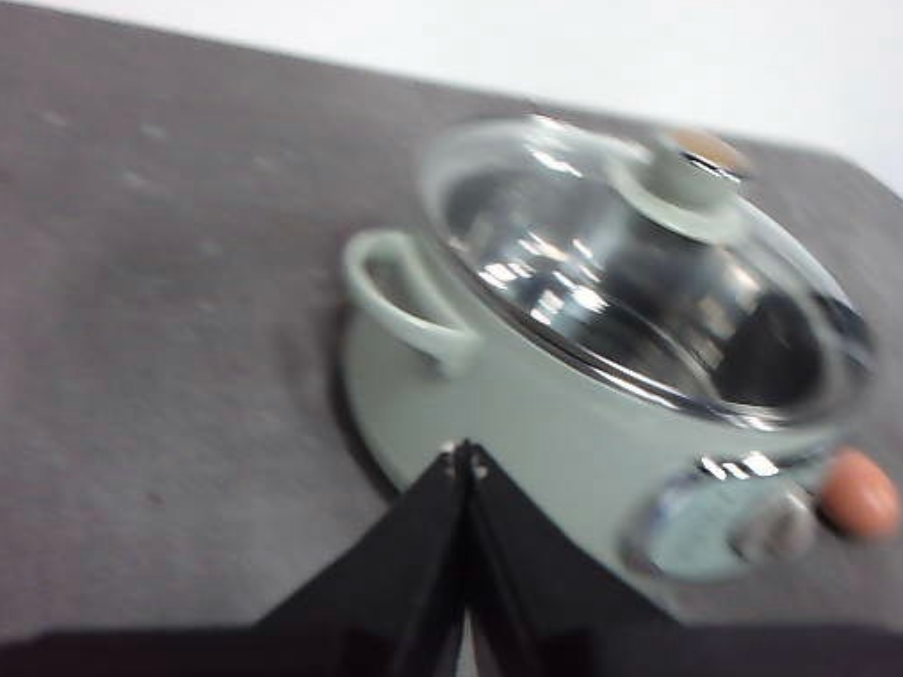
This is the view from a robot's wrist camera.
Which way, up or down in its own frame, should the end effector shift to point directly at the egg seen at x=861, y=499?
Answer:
In the gripper's frame, the vertical direction toward the egg seen at x=861, y=499 is down.
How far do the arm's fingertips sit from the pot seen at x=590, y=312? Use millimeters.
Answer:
The separation between the fingertips and the pot seen at x=590, y=312 measures 383 millimeters.
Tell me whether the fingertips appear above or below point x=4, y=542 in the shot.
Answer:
The fingertips appear above point x=4, y=542 in the shot.
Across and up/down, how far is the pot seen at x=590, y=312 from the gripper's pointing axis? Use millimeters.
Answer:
The sideways and vertical offset from the gripper's axis to the pot seen at x=590, y=312 is 79 millimeters to the right and 108 millimeters down.
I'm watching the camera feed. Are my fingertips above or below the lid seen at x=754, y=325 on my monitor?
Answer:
The fingertips appear below the lid seen at x=754, y=325 in the image.
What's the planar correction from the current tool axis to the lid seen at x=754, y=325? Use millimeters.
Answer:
Aligning the claw with the lid seen at x=754, y=325 in the gripper's own frame takes 168 millimeters to the right and 101 millimeters down.
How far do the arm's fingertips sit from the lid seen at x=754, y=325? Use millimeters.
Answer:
The separation between the fingertips and the lid seen at x=754, y=325 measures 375 millimeters.
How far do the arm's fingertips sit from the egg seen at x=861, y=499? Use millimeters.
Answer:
The separation between the fingertips and the egg seen at x=861, y=499 measures 430 millimeters.
